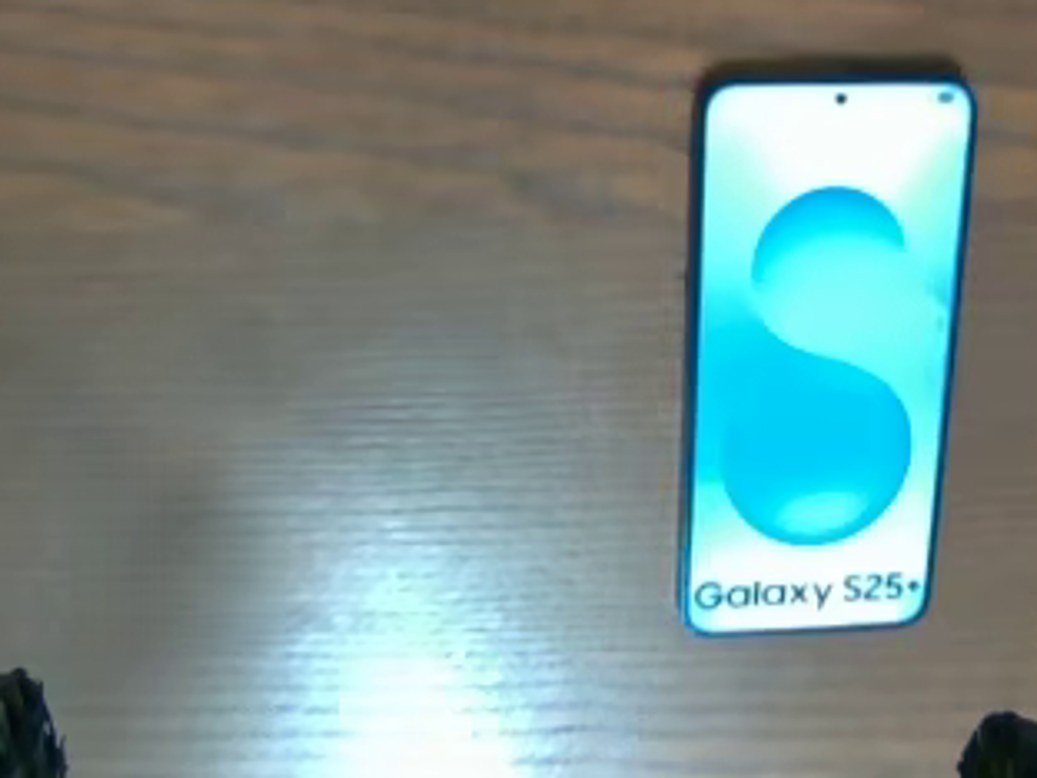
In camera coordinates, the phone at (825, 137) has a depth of 27.9 cm.
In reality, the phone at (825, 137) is 7.4 cm wide.
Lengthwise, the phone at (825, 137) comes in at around 15.8 cm.
